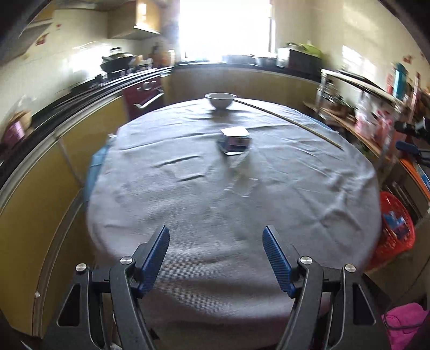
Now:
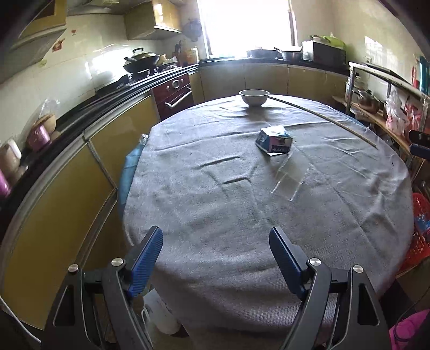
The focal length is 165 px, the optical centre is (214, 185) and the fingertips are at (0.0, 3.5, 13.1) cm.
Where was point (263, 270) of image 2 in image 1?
[215, 262]
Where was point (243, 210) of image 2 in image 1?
[197, 206]
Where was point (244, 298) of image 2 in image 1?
[197, 289]
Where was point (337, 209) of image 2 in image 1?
[293, 206]
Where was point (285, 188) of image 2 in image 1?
[240, 186]
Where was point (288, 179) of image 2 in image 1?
[243, 177]
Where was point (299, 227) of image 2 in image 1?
[251, 221]
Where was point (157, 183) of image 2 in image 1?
[119, 181]
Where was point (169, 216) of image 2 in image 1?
[128, 212]
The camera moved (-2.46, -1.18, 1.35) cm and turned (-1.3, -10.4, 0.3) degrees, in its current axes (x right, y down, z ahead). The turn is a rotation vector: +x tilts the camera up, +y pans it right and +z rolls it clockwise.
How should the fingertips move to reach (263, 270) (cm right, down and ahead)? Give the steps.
Match in image 1: (215, 262)
Lens distortion: too large to triangulate
Depth by eye: about 18.2 cm
Right of the camera: about 6.1 cm
Down from the camera: about 10.8 cm
From the fingertips = (right, down, depth) - fingertips = (6.1, 10.8, 18.2) - (0.0, 3.5, 13.1) = (6.1, 7.3, 5.1) cm
Would the fingertips close on that exact spot? no
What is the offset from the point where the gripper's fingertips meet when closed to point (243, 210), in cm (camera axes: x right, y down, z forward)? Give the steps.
Match in image 1: (197, 206)
Lens distortion: small
Without the rotation = (197, 206) rotated by (1.3, 10.4, -0.3) degrees = (227, 202)
Shift in x = 227 - 243 = -16 px
Pixels from centre = 227 - 214 = 13 px
Depth = (focal length * move right - pixels from centre * move ahead) / shift = (165 * (-2.46) - 13 * 1.35) / (-16) = (-405.9 - 17.55) / (-16) = -423.45 / (-16) = 26.5 cm
Right of the camera: about 4.8 cm
Down from the camera: about 4.1 cm
From the fingertips = (right, down, depth) - fingertips = (4.8, 4.1, 26.5) - (0.0, 3.5, 13.1) = (4.8, 0.6, 13.4) cm
Would the fingertips close on that exact spot? no
